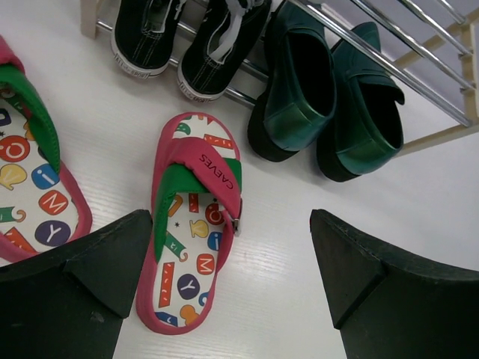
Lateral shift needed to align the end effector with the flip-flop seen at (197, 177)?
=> left: 38 millimetres
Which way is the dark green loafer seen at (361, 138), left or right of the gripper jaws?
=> right
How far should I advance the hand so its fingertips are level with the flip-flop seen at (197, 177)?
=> 106 millimetres
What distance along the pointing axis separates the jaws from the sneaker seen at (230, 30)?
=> 256 millimetres
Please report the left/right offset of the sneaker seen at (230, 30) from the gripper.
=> left: 6 millimetres
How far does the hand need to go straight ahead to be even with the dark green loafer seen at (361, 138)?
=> 200 millimetres
